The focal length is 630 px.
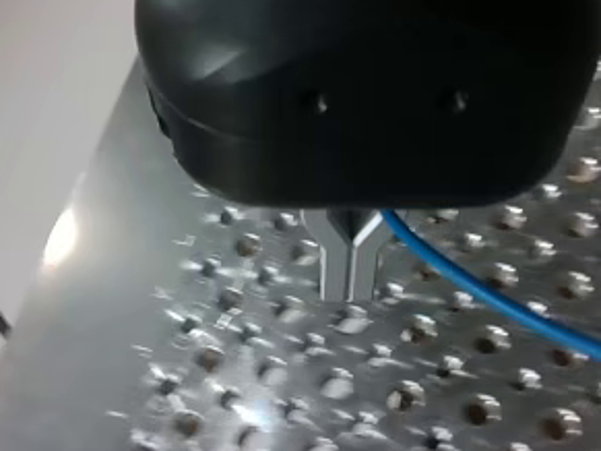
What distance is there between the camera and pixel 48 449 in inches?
7.34

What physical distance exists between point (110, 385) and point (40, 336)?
0.108ft

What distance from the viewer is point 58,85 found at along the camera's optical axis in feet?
0.879

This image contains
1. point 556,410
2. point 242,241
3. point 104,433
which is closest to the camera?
point 556,410

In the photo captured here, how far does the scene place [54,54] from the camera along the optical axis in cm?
27.8

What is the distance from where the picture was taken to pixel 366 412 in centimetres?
17.4

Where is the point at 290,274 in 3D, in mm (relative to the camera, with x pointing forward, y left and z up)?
(200, 3, -16)

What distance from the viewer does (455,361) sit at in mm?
176

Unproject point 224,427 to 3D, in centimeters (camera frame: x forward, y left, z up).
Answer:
(17.9, 2.2, -5.8)

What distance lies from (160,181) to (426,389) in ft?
0.392

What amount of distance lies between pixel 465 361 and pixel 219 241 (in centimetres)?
8.8

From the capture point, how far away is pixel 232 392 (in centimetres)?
18.4

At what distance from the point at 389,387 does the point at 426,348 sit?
0.016 m

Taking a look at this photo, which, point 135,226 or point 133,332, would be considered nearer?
point 133,332

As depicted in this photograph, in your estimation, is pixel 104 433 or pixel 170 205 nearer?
pixel 104 433

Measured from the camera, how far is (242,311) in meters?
0.196

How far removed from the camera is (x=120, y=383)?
192 mm

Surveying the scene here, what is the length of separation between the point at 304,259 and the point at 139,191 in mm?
69

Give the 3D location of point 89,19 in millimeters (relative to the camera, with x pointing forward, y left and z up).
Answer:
(284, 93, 91)

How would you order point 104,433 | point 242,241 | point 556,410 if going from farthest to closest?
point 242,241, point 104,433, point 556,410

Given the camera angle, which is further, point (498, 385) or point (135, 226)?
point (135, 226)

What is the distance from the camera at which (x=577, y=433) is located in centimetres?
16.1

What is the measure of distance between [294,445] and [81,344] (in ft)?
0.257
